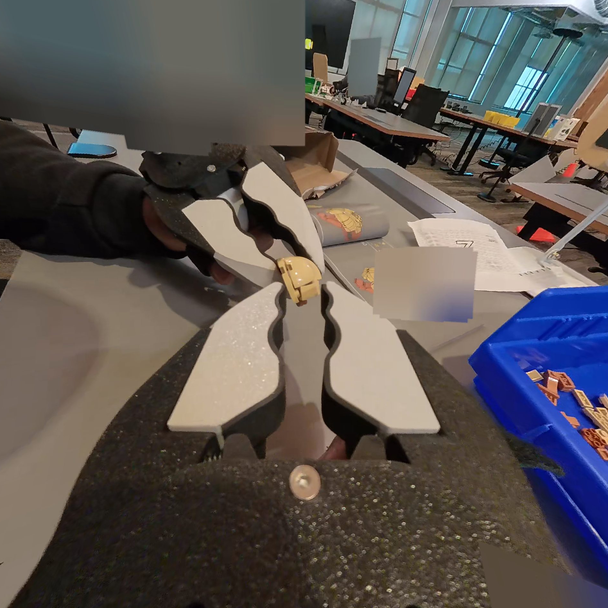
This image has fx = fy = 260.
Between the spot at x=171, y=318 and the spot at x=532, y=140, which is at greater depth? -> spot at x=532, y=140
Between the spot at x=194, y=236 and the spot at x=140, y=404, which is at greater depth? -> spot at x=194, y=236
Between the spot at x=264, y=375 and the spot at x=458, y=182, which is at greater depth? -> spot at x=458, y=182
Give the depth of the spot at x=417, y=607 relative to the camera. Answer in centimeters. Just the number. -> 3.7
